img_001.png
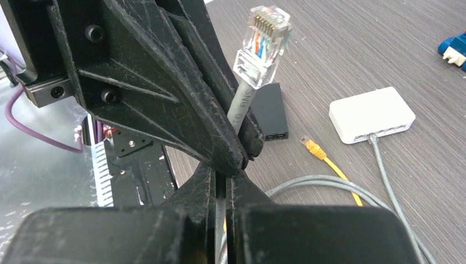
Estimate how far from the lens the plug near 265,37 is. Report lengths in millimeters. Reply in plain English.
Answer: About 77mm.
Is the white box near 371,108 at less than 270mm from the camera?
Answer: No
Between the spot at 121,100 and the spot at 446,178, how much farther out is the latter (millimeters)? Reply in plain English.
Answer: By about 227mm.
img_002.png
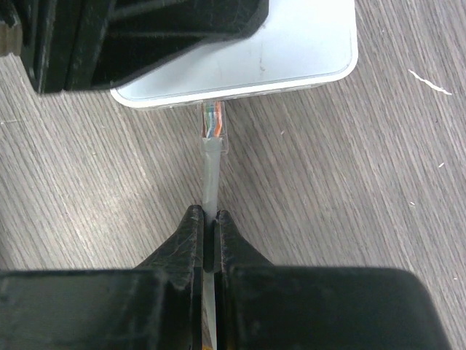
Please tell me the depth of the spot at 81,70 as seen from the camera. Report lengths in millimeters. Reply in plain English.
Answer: Around 66mm.
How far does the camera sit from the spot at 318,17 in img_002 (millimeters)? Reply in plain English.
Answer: About 126mm from the camera.
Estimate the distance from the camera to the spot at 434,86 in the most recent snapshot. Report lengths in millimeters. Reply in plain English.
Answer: About 164mm.
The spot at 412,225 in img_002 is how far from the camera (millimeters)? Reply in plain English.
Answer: I'd say 167mm.
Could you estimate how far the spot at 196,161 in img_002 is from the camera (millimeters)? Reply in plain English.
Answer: 150mm from the camera.
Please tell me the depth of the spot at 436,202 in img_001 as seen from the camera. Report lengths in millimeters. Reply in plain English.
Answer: 339mm from the camera.
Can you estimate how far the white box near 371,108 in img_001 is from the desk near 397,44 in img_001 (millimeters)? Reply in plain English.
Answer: roughly 176mm
